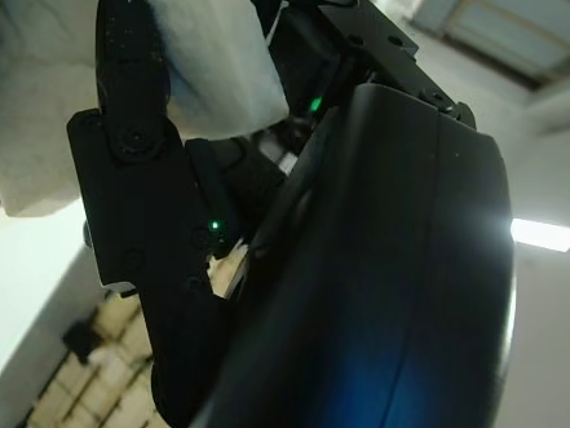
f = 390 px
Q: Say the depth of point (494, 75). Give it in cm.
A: 433.8 cm
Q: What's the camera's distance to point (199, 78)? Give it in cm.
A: 9.3 cm
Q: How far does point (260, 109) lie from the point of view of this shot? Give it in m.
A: 0.096 m
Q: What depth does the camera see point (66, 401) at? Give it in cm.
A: 285.2 cm
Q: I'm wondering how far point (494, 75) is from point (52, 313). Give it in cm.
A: 472.5 cm
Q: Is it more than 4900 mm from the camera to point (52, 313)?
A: no
